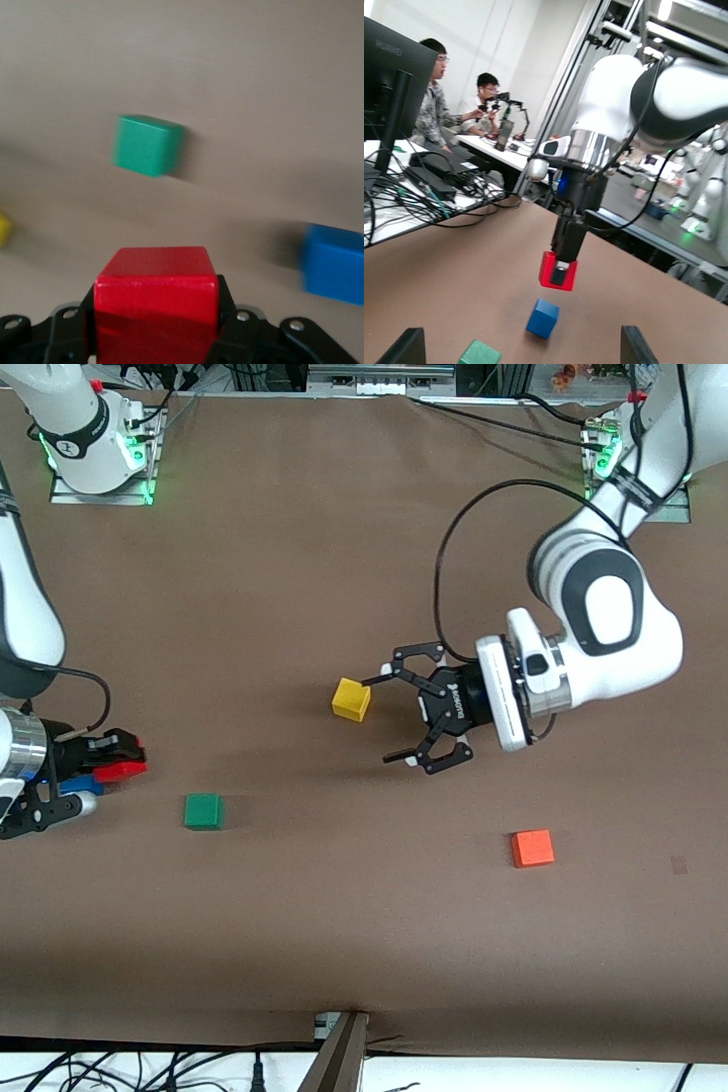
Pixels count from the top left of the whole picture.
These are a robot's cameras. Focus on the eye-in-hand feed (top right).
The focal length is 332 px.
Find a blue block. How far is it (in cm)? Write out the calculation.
Pixel: (543, 318)
Endpoints: (535, 334), (550, 303)
Apparent span = sqrt((550 - 535)^2 + (334 - 303)^2) = 34 px
Physical span: about 6.4 cm
Distance = focal length * physical span / apparent span = 332 * 6.4 / 34 = 62.5 cm
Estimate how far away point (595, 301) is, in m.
0.87
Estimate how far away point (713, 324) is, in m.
1.06
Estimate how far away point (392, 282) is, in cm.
60.9
